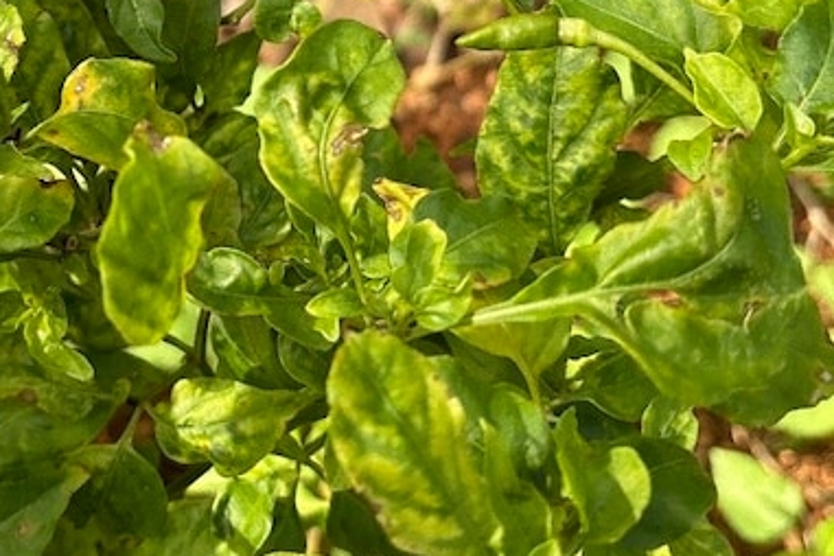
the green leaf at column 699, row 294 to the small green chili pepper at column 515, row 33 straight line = 4.9 cm
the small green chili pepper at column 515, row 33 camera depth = 29.6 cm
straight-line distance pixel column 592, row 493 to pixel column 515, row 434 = 1.3 cm
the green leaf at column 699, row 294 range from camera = 26.2 cm
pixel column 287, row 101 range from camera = 28.4 cm
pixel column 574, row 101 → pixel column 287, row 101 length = 4.3 cm
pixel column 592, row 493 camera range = 26.6 cm
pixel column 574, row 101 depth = 30.0 cm
